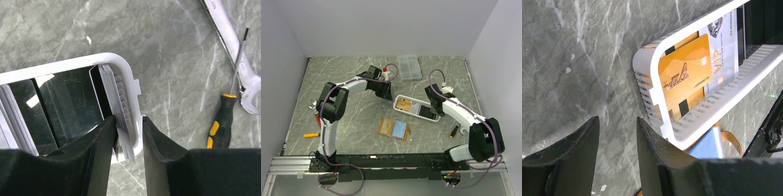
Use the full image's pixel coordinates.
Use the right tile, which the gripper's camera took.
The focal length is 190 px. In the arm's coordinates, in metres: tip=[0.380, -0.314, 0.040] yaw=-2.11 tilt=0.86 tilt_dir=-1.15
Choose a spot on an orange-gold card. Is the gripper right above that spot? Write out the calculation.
Orange-gold card: at (683, 77)
Where the gripper would land: (602, 112)
Offset right in the picture ≈ 0.081 m
Offset up in the picture ≈ 0.029 m
Picture right, in the arm's axes = (cos(yaw), sin(yaw)) = (cos(-2.11), sin(-2.11)) = (-0.513, -0.858)
Picture up, in the arm's axes = (-sin(yaw), cos(yaw)) = (0.858, -0.513)
Move = offset right × picture right + offset up × picture up = 0.081 × (-0.513, -0.858) + 0.029 × (0.858, -0.513) = (-0.017, -0.084) m
Target = tip + move = (0.380, -0.314) + (-0.017, -0.084) = (0.363, -0.398) m
Length of the move = √((-0.017)² + (-0.084)²) = 0.086 m
Lined up (within 0.02 m)? 0.086 ≥ 0.02, so no
